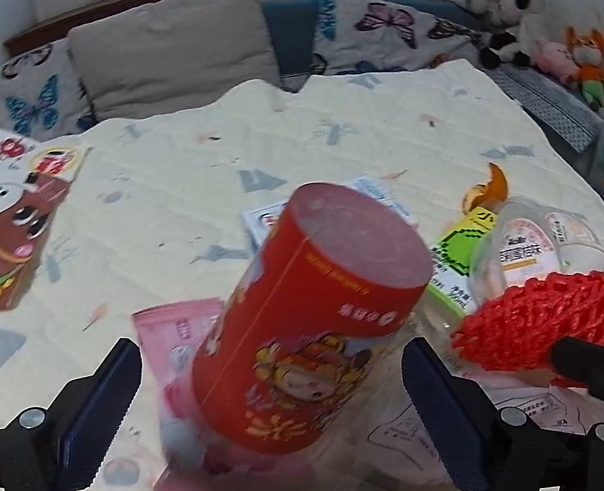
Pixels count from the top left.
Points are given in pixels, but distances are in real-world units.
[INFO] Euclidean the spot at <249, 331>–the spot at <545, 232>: 6.9 in
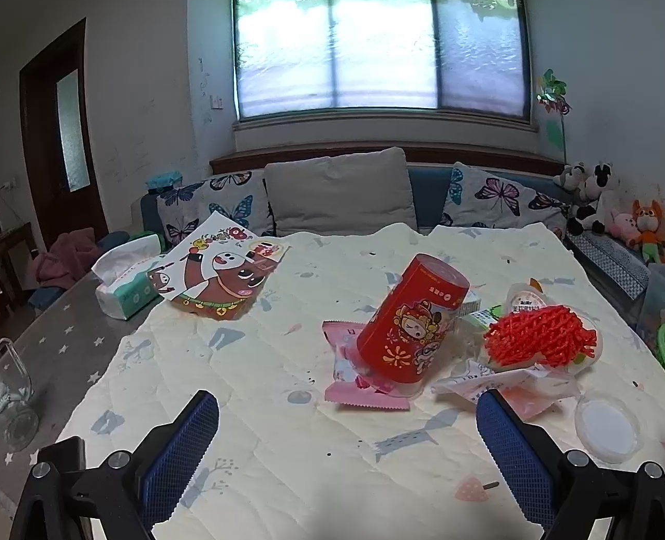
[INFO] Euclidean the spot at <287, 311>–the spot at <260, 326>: 1.8 in
